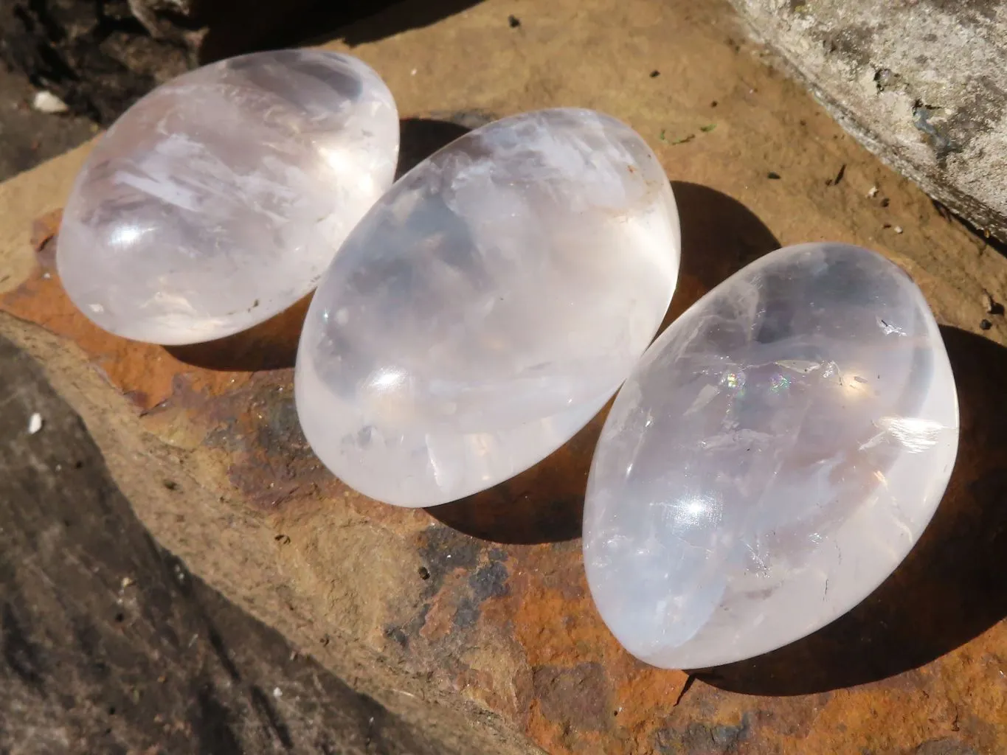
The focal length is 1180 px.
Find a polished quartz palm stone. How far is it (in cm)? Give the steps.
Position in the image: (769, 458)
Opposite edges: (632, 652), (901, 270)
Apparent size = sqrt((901 - 632)^2 + (652 - 270)^2) = 467 px
Actual size ≈ 6.0 cm
Distance from the camera = focal length * actual size / apparent size = 1180 * 6.0 / 467 = 15.2 cm
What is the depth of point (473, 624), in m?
0.173
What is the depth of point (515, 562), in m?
0.175
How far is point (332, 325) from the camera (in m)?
0.164
